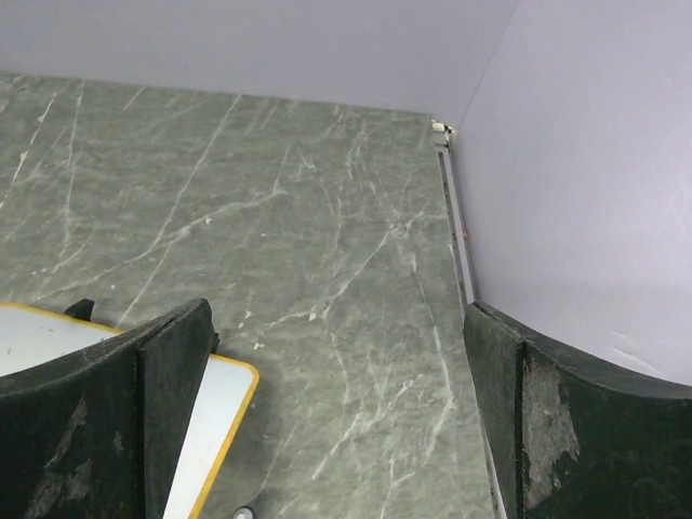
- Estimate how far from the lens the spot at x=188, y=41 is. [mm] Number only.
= 618
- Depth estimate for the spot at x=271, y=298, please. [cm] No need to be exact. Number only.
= 53
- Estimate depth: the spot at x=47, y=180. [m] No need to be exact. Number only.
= 0.57
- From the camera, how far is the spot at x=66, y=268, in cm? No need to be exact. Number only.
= 51
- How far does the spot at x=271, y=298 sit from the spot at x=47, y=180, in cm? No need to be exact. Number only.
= 35
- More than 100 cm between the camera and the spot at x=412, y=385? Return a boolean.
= False
